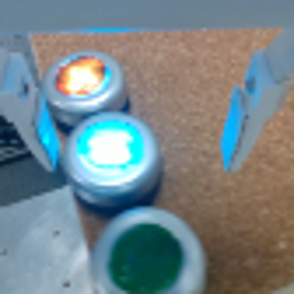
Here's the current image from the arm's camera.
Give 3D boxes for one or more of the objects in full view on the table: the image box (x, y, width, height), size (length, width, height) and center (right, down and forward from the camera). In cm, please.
- round silver button light: [63, 112, 98, 94]; [6.5, 6.2, 4.4]; [-2.4, 1.2, 26.9] cm

